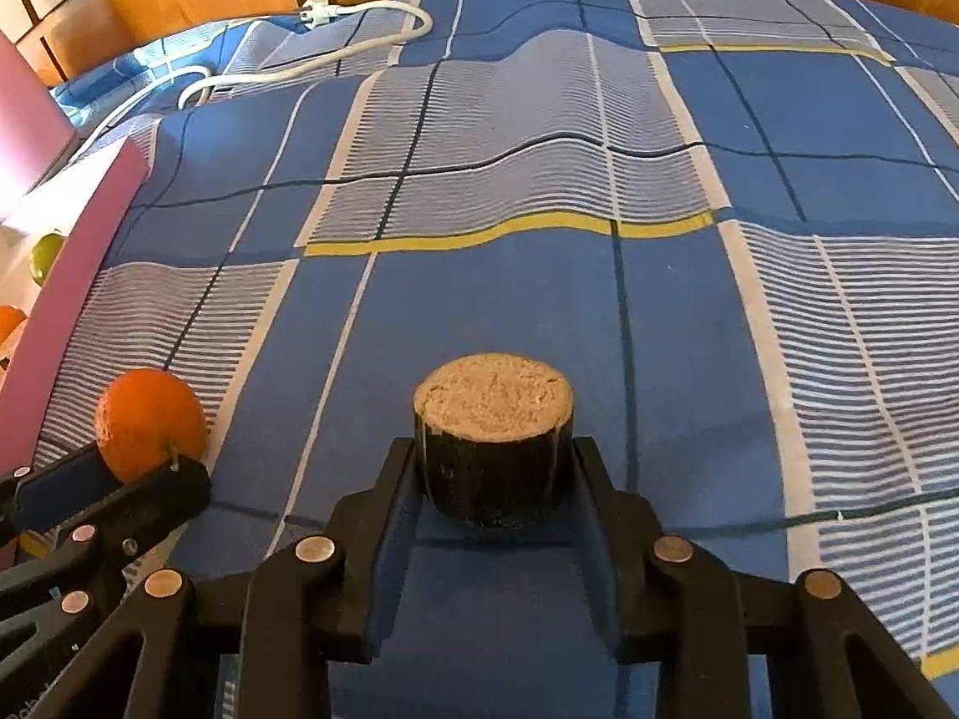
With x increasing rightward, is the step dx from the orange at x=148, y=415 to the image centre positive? yes
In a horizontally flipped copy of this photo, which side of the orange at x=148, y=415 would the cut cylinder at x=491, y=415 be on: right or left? left
